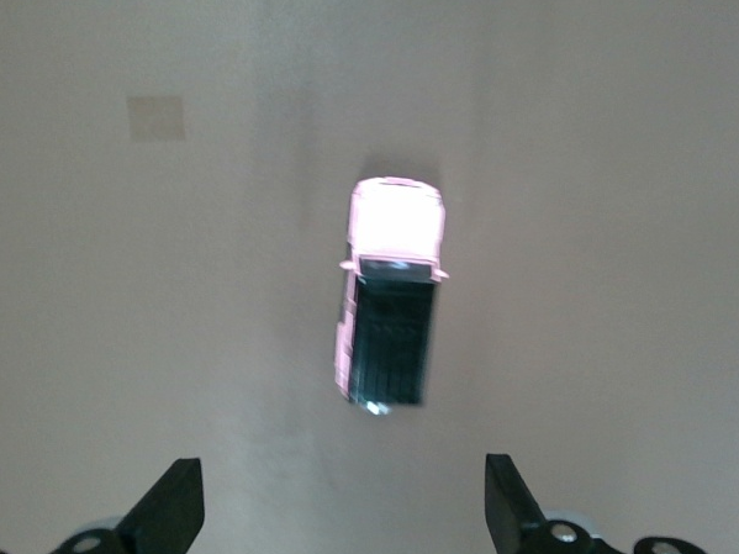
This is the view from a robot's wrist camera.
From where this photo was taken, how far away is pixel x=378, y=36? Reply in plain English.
The depth is 26.9cm.

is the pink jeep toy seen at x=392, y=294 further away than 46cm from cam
no

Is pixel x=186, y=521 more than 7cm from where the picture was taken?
yes

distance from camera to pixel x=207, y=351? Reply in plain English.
I'd estimate 29.4cm.

